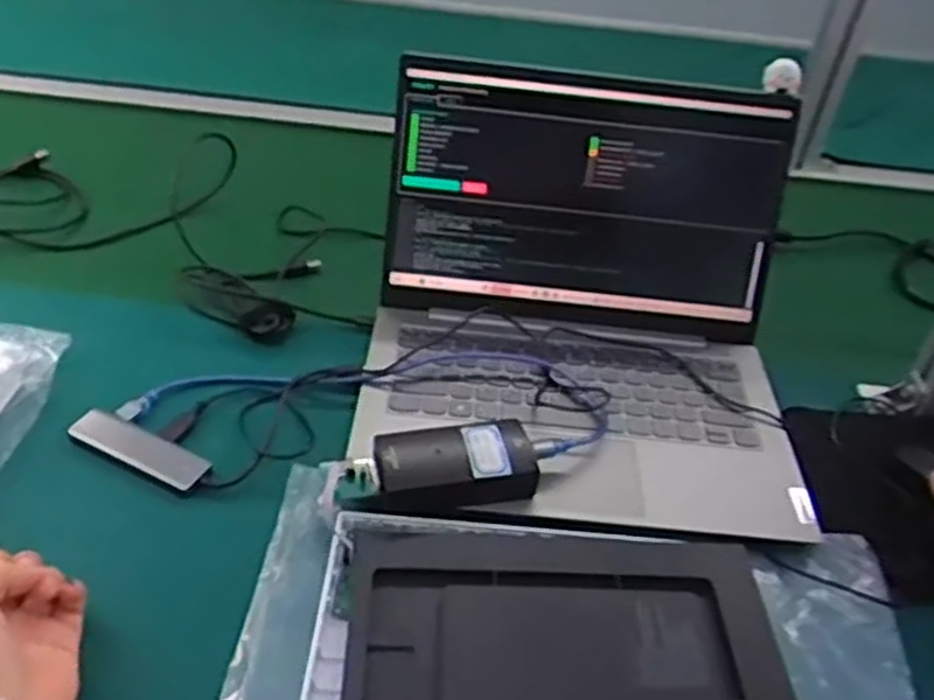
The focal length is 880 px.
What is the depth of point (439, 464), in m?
0.557
